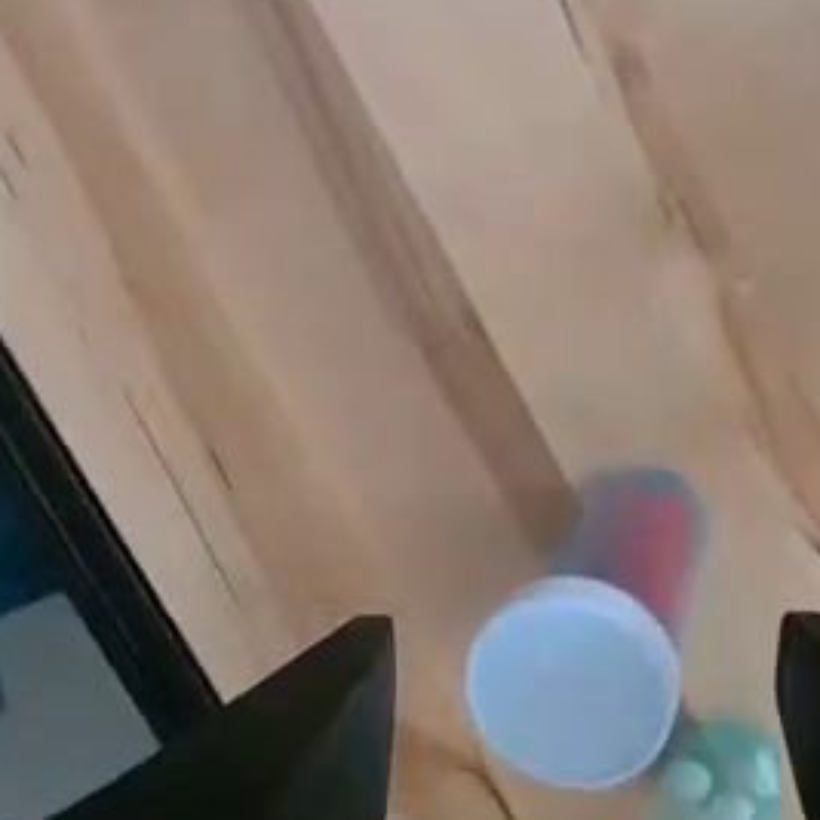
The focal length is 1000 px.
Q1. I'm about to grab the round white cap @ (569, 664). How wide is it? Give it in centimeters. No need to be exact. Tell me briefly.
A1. Measured across, the round white cap @ (569, 664) comes to 3 cm.

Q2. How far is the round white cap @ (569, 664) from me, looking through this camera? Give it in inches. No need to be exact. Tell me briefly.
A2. In this image, the depth of the round white cap @ (569, 664) is roughly 5 in.

